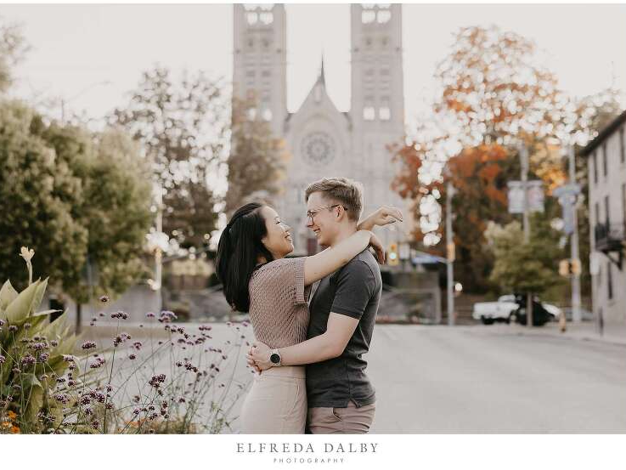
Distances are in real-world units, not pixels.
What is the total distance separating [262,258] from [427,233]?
50.5 metres

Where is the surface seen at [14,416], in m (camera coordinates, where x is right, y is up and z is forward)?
(-2.08, -1.26, 5.84)

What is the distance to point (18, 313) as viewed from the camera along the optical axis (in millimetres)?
6228

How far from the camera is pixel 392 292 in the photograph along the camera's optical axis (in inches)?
2174

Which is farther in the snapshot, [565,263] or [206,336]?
[565,263]

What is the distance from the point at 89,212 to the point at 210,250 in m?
20.9

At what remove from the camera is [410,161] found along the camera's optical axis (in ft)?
72.0

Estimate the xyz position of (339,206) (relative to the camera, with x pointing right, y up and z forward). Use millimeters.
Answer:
(124, 132, 3966)

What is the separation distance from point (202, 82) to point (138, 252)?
18801 millimetres

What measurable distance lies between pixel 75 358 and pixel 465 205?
56.0m

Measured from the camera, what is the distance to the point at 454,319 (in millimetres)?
53404

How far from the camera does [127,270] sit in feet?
91.6

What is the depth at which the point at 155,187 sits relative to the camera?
36.8 metres

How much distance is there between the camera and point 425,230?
60.9m

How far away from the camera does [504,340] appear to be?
29529mm

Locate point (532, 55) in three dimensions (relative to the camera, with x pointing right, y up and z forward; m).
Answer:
(3.94, 3.22, 15.14)

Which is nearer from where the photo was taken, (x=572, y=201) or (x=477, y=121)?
(x=477, y=121)

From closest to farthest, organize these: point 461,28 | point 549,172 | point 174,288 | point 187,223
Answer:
point 461,28 < point 549,172 < point 187,223 < point 174,288

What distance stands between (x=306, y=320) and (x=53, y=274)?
2054cm

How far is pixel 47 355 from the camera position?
533cm

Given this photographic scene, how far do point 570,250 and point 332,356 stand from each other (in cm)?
4850

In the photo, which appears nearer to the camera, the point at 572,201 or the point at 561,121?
the point at 561,121

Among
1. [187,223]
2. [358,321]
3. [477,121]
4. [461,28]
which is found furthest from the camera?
[187,223]
